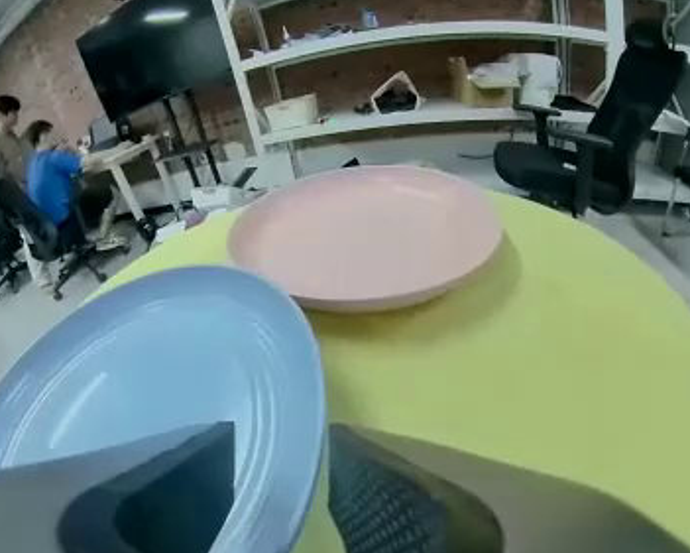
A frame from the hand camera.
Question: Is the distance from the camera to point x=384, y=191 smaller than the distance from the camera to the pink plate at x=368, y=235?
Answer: no

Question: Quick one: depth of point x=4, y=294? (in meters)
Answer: 1.770 meters

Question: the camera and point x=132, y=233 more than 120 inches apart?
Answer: no

